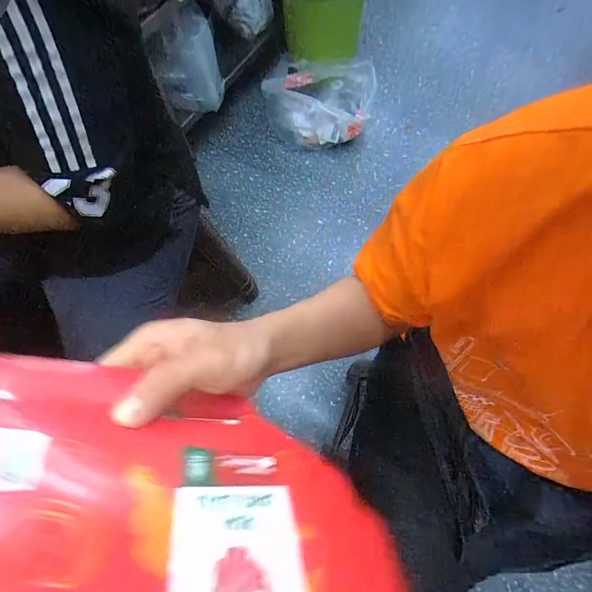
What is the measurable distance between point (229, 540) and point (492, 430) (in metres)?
0.345

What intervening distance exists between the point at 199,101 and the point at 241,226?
0.534 m

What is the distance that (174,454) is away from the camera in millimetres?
192

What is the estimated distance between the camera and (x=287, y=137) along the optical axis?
4.853ft

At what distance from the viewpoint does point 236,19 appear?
1.379m

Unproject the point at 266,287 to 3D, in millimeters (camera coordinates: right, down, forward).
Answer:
(-116, -32, 1342)

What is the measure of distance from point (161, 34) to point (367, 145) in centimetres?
84.8

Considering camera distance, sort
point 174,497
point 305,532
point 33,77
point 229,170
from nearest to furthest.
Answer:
point 174,497 < point 305,532 < point 33,77 < point 229,170

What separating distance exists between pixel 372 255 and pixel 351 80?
4.053 ft

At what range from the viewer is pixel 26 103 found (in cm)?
36.9

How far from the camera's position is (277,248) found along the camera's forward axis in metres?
1.404

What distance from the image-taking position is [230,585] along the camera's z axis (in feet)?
0.535

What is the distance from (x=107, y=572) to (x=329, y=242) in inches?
51.33

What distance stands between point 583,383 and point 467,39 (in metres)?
1.771

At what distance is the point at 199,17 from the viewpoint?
1292mm

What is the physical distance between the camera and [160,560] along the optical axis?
0.510 feet

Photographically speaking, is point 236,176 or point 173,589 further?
point 236,176

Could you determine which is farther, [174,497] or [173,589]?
[174,497]

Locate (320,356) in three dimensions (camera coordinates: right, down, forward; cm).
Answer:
(2.5, 6.4, 36.3)

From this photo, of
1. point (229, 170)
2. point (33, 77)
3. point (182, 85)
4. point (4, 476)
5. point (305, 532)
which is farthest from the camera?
point (229, 170)

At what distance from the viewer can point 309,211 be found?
1447 millimetres

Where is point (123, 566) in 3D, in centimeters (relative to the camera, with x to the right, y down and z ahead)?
(-7.4, 11.6, 14.7)

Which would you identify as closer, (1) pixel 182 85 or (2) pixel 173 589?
(2) pixel 173 589
